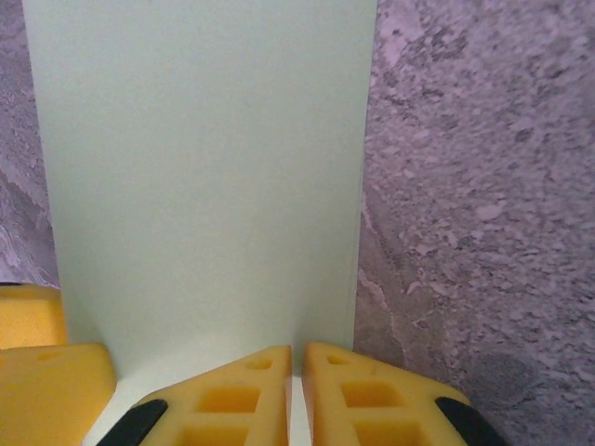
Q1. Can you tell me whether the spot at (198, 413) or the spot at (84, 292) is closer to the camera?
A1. The spot at (198, 413) is closer to the camera.

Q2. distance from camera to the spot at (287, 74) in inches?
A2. About 3.0 in from the camera.

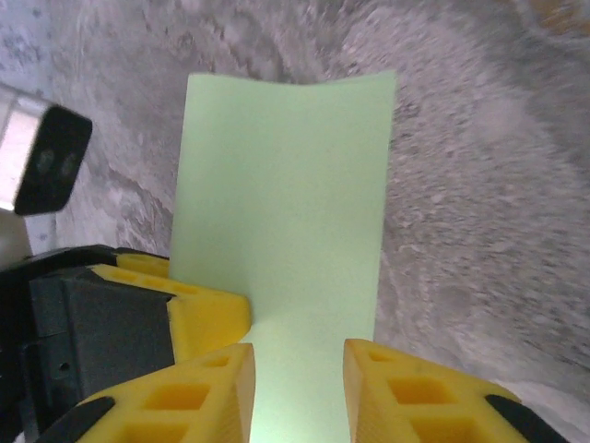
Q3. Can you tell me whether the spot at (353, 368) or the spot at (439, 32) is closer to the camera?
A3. The spot at (353, 368) is closer to the camera.

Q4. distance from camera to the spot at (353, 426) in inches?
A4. About 3.2 in from the camera.

